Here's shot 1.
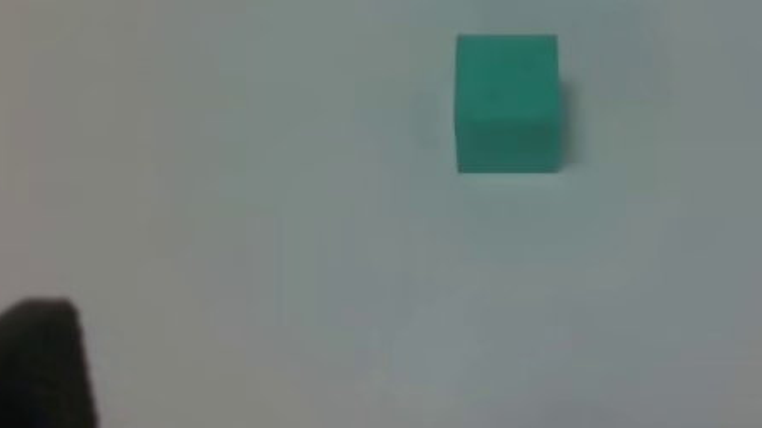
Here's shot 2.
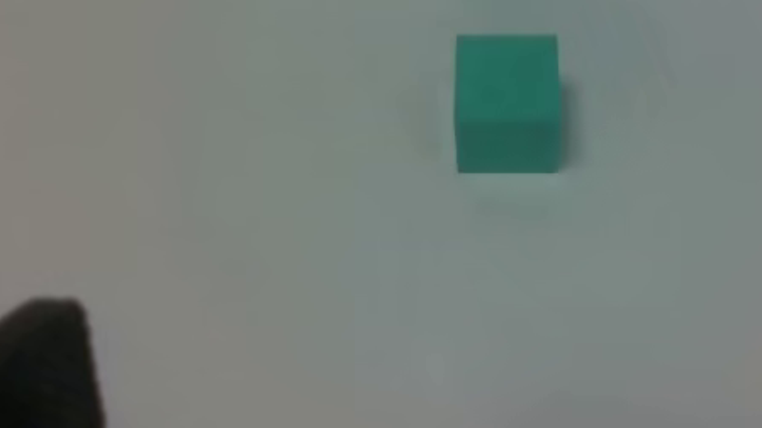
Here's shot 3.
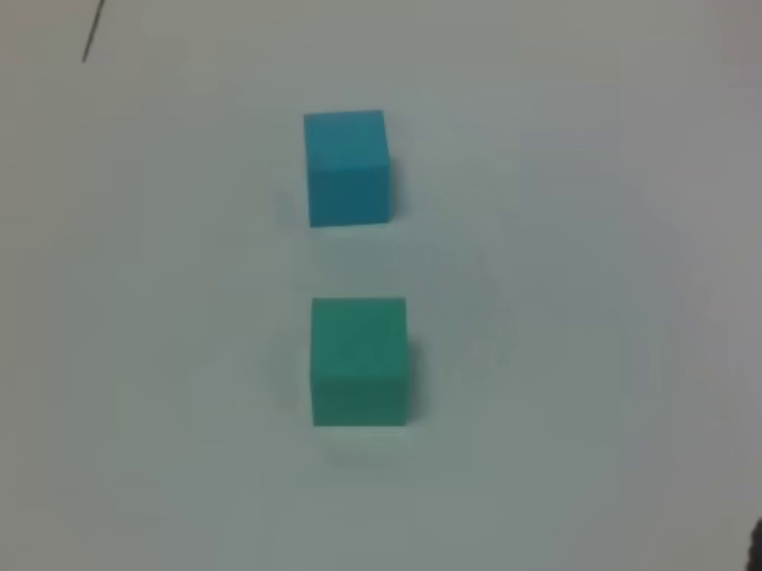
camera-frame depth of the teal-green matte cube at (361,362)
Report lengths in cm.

38.9 cm from the camera.

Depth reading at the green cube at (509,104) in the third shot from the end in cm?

Estimated at 38.9 cm.

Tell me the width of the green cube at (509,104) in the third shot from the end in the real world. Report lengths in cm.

Around 4.0 cm across.

